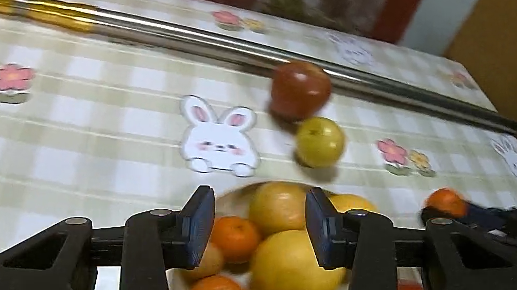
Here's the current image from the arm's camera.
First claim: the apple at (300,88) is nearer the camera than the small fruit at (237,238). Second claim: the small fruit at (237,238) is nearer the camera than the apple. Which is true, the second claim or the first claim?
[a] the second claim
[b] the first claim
a
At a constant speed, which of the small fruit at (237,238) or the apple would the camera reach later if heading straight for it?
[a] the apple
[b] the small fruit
a
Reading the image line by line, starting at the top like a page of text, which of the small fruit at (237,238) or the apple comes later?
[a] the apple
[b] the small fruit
b
